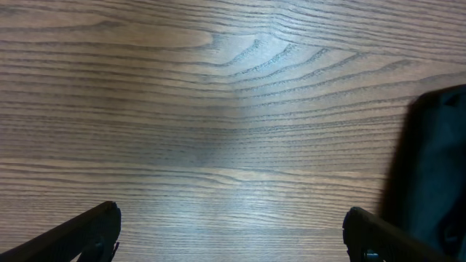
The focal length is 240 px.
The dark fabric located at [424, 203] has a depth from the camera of 23.6 centimetres.
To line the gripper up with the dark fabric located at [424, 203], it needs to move 19.3 centimetres to the right.
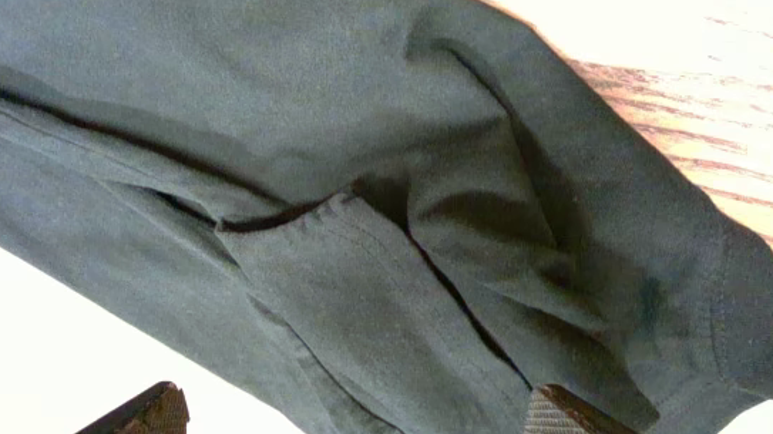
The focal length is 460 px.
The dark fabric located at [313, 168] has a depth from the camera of 20.5 centimetres.
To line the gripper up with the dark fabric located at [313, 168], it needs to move 1.9 centimetres to the left.
